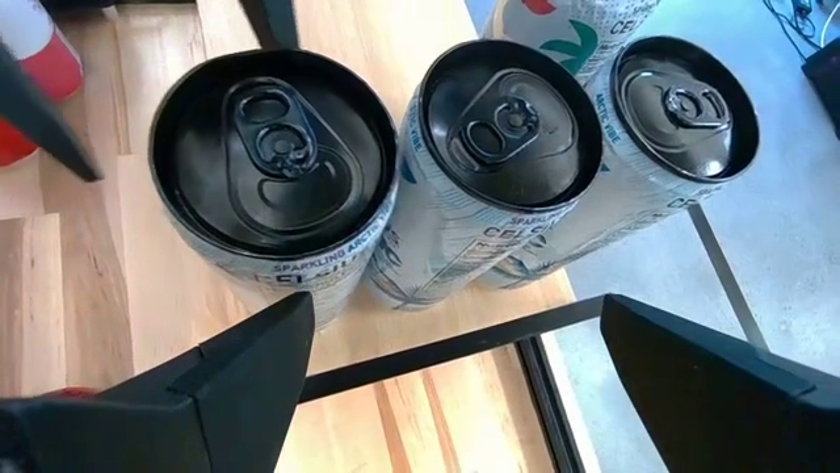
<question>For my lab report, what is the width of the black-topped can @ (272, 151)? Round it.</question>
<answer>6 cm.</answer>
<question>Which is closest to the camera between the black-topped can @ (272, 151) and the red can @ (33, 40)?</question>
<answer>The black-topped can.</answer>
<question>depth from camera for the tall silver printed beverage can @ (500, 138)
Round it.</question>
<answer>11 cm.</answer>
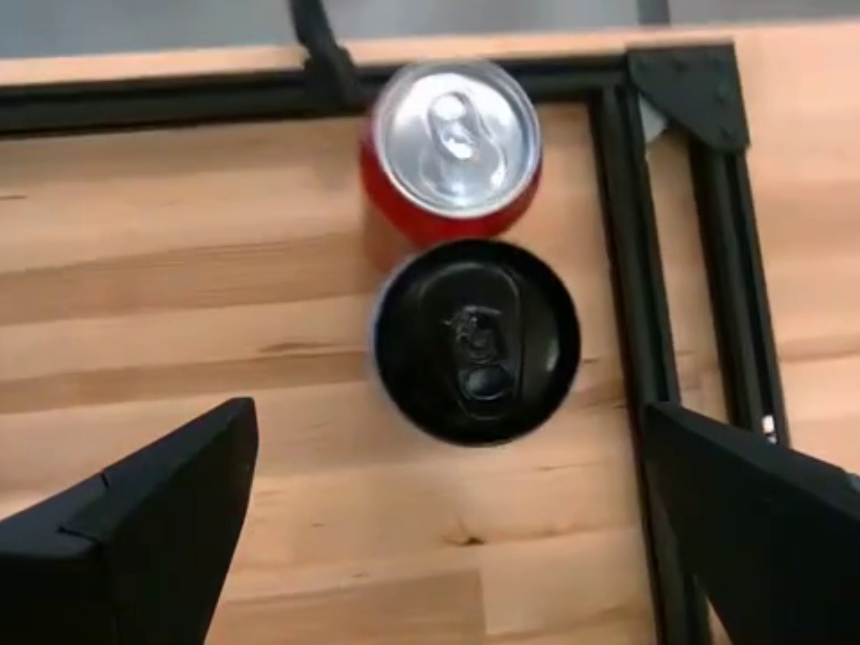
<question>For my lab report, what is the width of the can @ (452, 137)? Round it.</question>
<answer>6 cm.</answer>
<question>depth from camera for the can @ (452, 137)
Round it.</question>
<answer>19 cm.</answer>
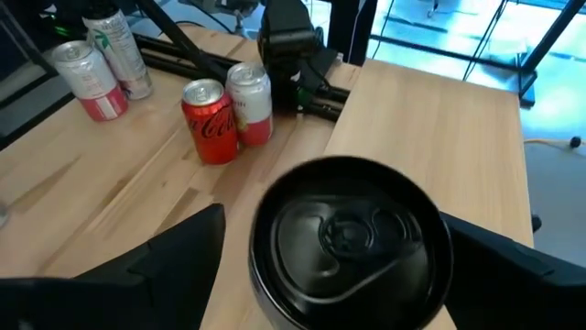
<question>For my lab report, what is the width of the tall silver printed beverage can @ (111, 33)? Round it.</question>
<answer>5 cm.</answer>
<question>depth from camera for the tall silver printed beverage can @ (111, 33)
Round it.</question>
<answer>46 cm.</answer>
